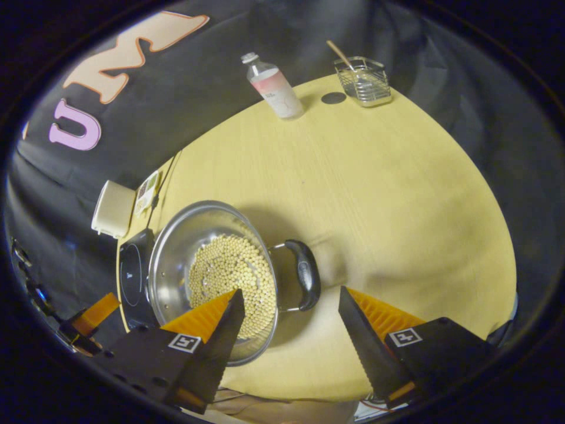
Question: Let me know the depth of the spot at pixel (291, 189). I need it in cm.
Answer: 29.3 cm

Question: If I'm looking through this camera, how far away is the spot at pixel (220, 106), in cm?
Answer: 42.1 cm

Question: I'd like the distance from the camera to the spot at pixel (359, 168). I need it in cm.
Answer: 25.3 cm

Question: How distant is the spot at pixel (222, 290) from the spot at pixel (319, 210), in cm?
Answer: 21.0 cm

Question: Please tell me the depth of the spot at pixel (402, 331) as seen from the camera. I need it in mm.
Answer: 61 mm

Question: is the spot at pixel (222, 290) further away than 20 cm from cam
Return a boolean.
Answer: true

